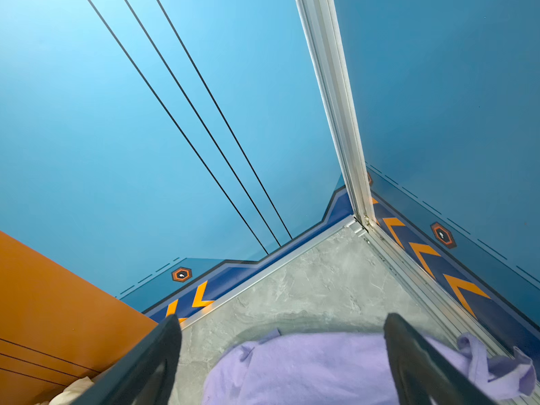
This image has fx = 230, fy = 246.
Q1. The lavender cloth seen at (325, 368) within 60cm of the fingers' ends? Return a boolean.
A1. true

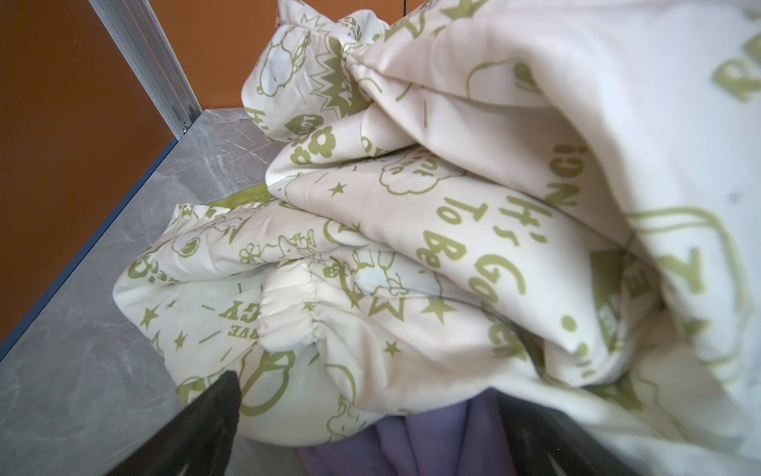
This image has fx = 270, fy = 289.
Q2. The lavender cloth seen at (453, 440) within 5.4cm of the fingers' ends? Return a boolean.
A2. true

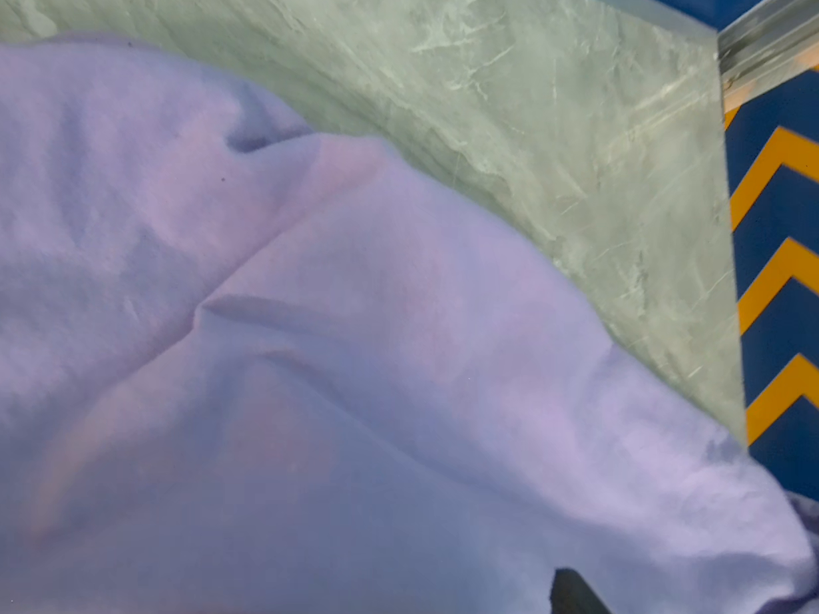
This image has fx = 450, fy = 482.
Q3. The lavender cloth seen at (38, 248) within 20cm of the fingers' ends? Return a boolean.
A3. true

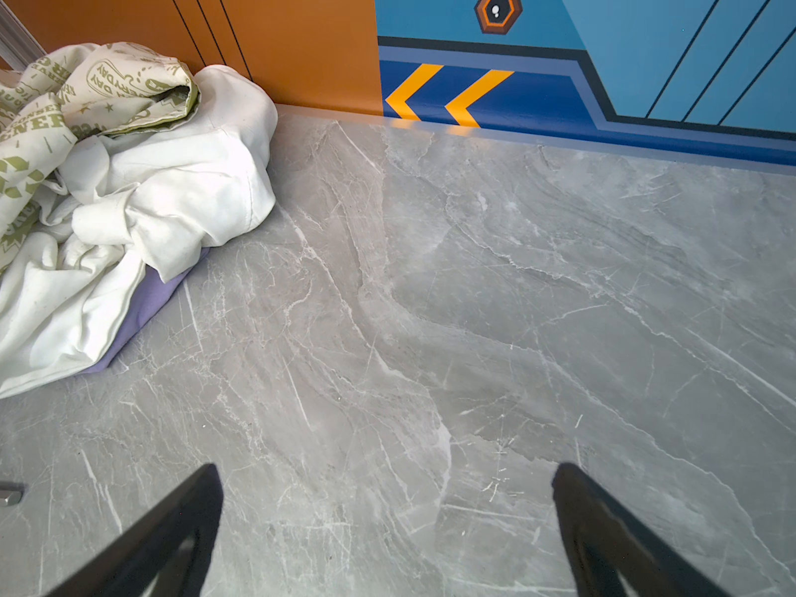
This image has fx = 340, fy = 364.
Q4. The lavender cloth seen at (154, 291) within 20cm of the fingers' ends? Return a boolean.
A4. false

